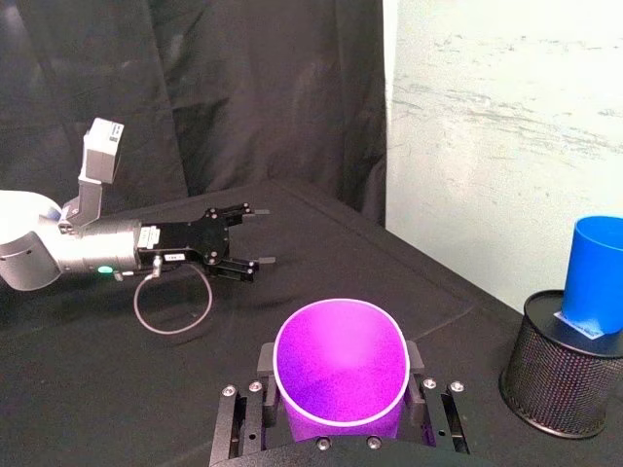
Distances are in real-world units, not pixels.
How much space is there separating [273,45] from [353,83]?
8.52 inches

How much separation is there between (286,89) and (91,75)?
1.242ft

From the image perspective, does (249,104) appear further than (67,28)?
Yes

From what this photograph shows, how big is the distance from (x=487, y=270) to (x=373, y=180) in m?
0.386

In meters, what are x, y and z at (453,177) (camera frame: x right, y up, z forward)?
(0.324, 0.129, 0.870)

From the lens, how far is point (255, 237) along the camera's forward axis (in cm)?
67.2

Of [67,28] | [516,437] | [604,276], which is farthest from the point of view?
[67,28]

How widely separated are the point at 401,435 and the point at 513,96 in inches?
24.66

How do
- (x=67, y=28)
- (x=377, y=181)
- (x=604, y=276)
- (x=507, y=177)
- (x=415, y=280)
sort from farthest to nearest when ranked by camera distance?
(x=377, y=181) → (x=507, y=177) → (x=67, y=28) → (x=415, y=280) → (x=604, y=276)

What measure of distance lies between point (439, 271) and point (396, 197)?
549mm

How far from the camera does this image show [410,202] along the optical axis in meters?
1.033

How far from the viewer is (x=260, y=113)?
844 mm

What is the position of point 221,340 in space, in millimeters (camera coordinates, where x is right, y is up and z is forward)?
(-105, -125, 453)

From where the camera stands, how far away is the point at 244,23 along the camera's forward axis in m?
0.754

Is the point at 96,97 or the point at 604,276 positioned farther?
the point at 96,97

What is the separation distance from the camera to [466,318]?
1.535ft

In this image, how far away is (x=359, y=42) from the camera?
0.870 m

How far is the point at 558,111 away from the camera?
0.623m

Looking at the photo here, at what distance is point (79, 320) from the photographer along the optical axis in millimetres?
493

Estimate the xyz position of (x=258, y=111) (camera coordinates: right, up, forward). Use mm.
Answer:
(-114, 270, 840)

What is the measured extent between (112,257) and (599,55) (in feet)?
2.319

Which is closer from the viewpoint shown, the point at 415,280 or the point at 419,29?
the point at 415,280

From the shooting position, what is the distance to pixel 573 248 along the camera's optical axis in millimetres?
303
